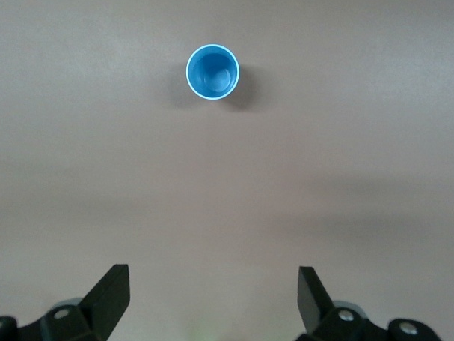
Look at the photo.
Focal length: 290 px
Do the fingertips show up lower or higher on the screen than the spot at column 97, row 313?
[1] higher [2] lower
1
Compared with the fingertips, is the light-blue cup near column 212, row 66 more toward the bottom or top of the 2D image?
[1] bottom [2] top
2
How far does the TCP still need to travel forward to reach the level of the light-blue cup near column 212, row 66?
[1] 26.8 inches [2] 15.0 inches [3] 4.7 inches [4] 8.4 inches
2
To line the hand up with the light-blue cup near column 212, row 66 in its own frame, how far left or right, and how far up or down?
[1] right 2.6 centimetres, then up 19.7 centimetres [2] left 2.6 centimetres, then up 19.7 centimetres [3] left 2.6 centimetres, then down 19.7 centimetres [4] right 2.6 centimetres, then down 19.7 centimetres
2
